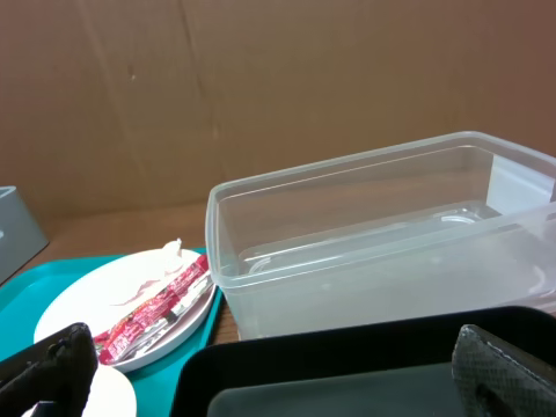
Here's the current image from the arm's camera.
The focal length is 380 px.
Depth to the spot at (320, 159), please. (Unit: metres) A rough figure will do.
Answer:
0.61
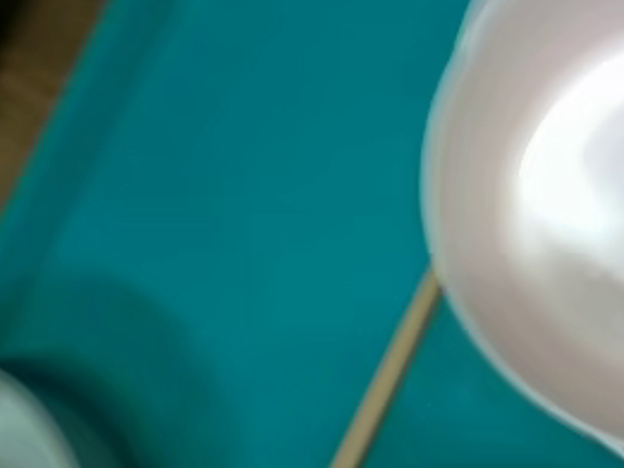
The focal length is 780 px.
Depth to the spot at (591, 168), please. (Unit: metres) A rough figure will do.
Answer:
0.21
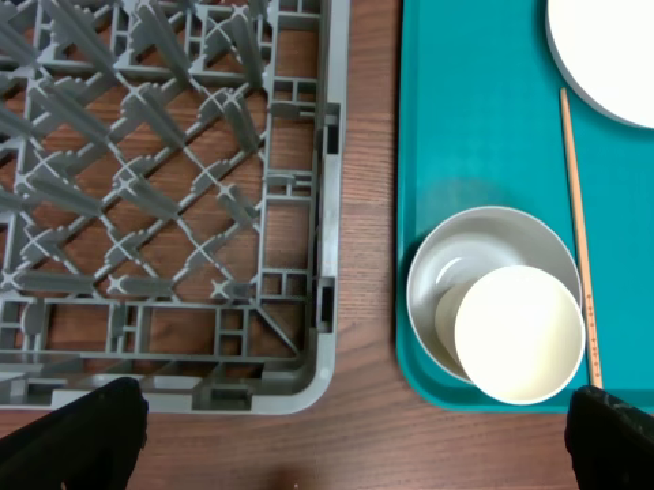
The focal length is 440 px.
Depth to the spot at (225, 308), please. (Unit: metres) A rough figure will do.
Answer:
0.31
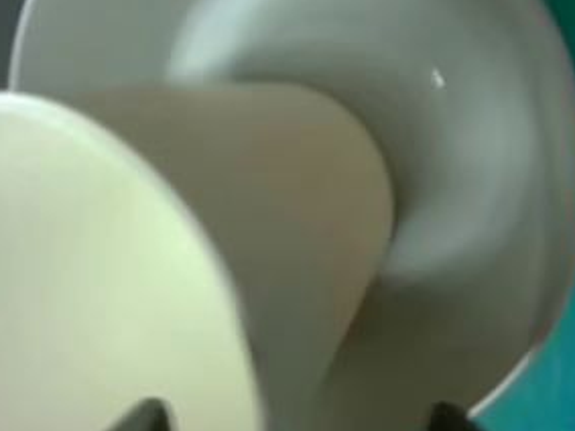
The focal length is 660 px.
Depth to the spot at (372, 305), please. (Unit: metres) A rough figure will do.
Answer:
0.16
